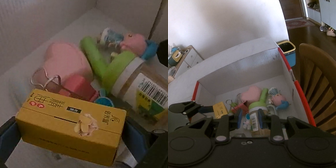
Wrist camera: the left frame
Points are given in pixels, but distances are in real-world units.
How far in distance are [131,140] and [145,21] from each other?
180 mm

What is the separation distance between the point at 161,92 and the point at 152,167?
0.372 feet

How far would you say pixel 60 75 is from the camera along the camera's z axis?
216mm

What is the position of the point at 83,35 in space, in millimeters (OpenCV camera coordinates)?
(0, -61, 272)

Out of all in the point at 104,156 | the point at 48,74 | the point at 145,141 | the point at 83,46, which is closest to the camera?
the point at 145,141

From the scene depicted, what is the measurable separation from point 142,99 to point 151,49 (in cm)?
8.3

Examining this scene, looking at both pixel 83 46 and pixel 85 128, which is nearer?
pixel 85 128

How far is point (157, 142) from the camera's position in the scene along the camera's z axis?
0.294ft

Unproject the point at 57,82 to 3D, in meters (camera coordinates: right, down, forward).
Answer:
(-0.026, -0.001, 0.212)

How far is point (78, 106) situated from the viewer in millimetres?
133

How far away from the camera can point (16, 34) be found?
216mm

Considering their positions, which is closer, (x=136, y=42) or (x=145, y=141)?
(x=145, y=141)

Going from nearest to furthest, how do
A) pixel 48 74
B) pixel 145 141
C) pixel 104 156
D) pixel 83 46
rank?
pixel 145 141
pixel 104 156
pixel 48 74
pixel 83 46

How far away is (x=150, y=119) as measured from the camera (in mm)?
184

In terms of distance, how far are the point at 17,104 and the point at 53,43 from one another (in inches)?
3.10

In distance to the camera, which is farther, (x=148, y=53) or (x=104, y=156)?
(x=148, y=53)

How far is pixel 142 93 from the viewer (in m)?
0.178

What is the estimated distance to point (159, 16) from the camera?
0.762 feet

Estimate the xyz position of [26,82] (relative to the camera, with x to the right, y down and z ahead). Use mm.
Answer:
(-64, -1, 233)

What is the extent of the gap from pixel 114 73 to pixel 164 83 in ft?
0.146

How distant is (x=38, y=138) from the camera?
130 millimetres

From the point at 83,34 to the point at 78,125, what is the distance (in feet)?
0.572

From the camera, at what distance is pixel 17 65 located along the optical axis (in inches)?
9.59
